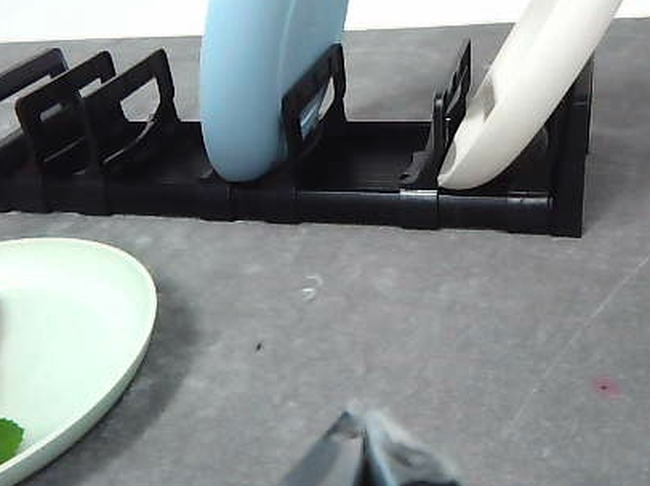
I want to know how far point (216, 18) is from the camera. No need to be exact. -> 0.36 meters.
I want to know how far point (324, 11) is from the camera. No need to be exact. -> 0.45 meters.
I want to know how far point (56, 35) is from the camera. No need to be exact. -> 0.91 meters.
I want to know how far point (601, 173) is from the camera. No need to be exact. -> 0.44 meters.
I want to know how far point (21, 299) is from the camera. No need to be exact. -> 0.40 meters.
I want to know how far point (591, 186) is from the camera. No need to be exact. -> 0.43 meters.
